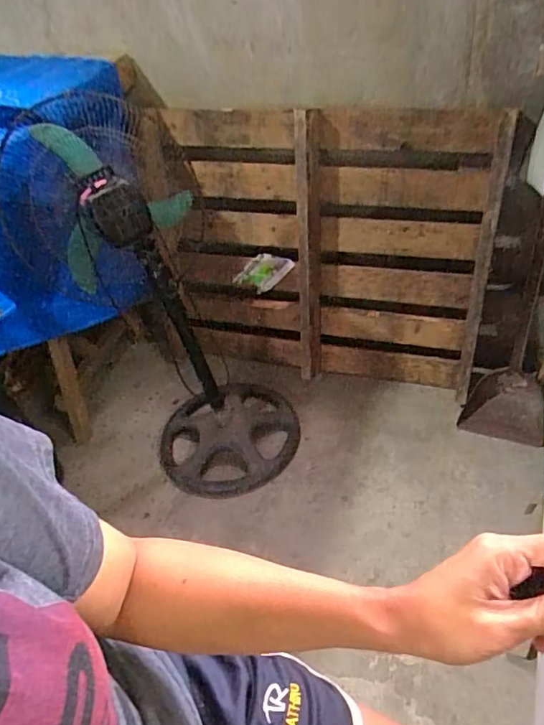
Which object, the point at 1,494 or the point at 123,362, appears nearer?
the point at 1,494

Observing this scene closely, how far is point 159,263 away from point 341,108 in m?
0.565

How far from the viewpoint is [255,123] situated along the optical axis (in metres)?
1.416

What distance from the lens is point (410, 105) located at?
1.262 metres

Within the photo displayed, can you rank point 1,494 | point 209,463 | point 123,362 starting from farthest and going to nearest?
point 123,362 → point 209,463 → point 1,494

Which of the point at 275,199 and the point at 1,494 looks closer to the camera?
the point at 1,494

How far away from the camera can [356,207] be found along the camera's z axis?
1395mm

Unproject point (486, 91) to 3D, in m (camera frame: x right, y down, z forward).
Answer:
(0.489, -0.578, 1.180)

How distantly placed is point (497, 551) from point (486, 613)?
0.106 ft

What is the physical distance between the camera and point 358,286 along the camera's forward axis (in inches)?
58.30

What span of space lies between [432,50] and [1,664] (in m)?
1.355

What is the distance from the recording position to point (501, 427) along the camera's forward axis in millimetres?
1381

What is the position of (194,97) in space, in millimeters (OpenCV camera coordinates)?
(-177, -668, 1484)

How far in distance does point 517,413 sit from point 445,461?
0.262m

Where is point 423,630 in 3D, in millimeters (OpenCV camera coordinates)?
(85, 147, 250)

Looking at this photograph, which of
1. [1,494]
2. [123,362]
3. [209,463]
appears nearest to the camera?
[1,494]

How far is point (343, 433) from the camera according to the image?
57.22 inches

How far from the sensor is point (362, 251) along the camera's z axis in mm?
1444

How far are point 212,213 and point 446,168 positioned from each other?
2.125 feet

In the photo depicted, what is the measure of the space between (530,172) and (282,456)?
2.995ft

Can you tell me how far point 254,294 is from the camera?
163.5 cm

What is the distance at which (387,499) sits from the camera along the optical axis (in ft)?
4.058
